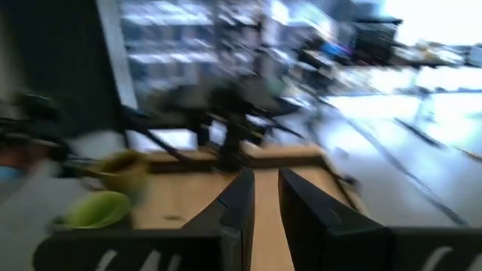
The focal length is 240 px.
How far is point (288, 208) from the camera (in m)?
0.088
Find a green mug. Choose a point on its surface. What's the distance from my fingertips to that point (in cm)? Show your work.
Where the fingertips would meet: pixel (269, 178), depth ≈ 10.9 cm
Green mug: pixel (95, 209), depth ≈ 44.3 cm
Forward = object depth - fingertip depth = 44.3 - 10.9 = 33.4 cm
Right of the fingertips ≈ -28.7 cm
Down from the fingertips ≈ 11.6 cm
Total distance = √(forward² + right² + down²) = √(33.4² + (-28.7)² + 11.6²) = 45.5 cm
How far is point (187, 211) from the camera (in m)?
0.742
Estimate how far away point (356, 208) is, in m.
0.758
